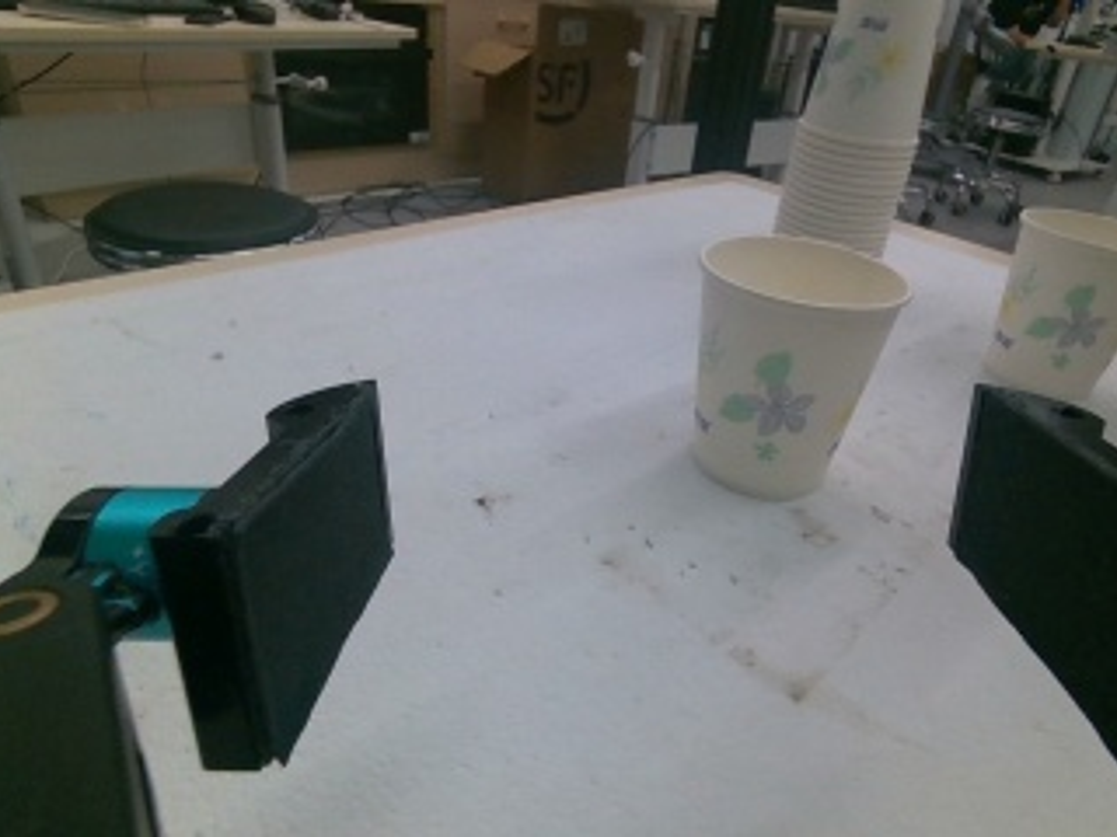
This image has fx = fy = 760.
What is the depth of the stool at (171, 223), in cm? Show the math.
Physical size ≈ 29.9 cm
Opposite edges: (89, 237), (302, 201)
Apparent size = √((302 − 89)² + (237 − 201)²) = 216 px
Distance from the camera = focal length × physical size ÷ apparent size = 760 × 29.9 ÷ 216 = 105.2 cm
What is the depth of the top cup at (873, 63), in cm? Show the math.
Physical size ≈ 5.8 cm
Opposite edges: (824, 53), (927, 75)
Apparent size = √((927 − 824)² + (75 − 53)²) = 105 px
Distance from the camera = focal length × physical size ÷ apparent size = 760 × 5.8 ÷ 105 = 42.0 cm
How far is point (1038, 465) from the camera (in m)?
0.09
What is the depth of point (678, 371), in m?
0.36
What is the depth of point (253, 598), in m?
0.07
